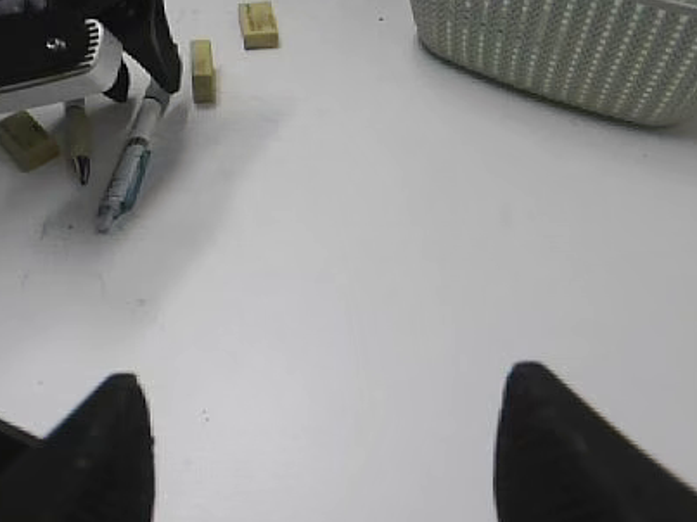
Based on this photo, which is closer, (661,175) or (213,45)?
(661,175)

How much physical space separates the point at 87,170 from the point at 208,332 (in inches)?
4.82

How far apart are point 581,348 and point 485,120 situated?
0.514 feet

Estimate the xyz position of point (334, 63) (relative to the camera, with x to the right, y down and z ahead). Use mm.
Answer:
(-8, -121, 516)

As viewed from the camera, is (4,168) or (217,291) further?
(4,168)

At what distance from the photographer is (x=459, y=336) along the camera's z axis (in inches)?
15.60

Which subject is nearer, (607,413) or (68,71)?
(68,71)

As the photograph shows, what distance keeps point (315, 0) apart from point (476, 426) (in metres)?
0.313

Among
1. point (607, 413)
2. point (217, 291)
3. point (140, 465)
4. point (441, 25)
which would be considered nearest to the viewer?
point (140, 465)

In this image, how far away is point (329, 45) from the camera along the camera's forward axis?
20.71 inches

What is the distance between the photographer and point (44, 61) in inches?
13.48

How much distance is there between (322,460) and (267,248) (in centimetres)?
11.7

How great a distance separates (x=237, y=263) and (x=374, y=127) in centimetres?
12.2

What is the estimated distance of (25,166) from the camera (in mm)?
448

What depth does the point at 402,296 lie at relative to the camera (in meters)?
0.409

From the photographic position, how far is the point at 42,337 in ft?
1.269

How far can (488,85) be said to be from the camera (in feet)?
1.667

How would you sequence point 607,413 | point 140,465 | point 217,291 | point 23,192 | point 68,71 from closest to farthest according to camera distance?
point 140,465 < point 68,71 < point 607,413 < point 217,291 < point 23,192

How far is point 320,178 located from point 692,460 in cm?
22.5

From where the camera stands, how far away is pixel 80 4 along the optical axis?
356mm

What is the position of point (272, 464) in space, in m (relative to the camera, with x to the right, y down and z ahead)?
(-0.032, 0.084, 0.354)

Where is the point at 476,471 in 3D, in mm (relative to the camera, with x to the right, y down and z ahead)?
(53, 87, 356)

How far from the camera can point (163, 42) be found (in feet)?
1.399
